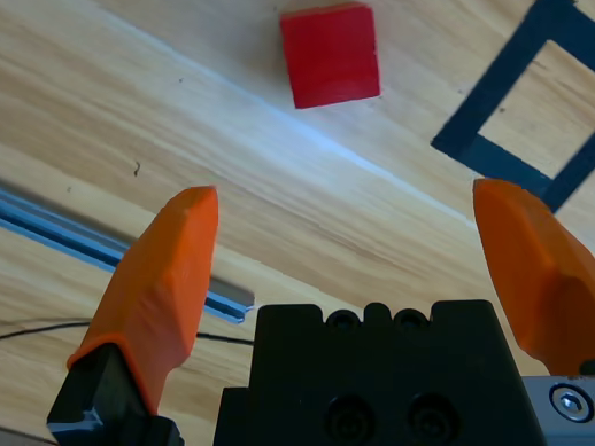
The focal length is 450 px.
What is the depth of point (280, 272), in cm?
28.8
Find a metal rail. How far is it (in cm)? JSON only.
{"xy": [78, 234], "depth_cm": 25.2}
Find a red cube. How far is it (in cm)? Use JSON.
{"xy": [330, 53], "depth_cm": 19.7}
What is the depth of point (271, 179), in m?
0.262
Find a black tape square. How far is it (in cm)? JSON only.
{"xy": [504, 75], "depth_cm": 25.0}
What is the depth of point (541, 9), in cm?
23.7
